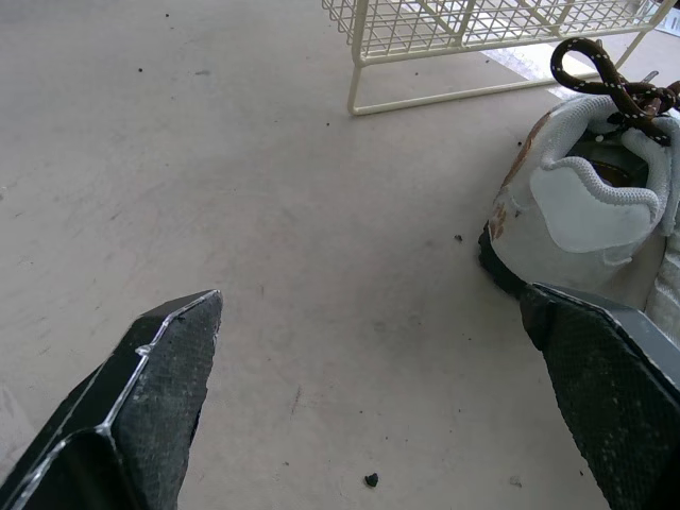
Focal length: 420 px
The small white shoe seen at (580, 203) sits 0.15 m from the camera.
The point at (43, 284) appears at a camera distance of 0.16 m.
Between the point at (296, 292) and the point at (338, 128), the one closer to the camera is the point at (296, 292).
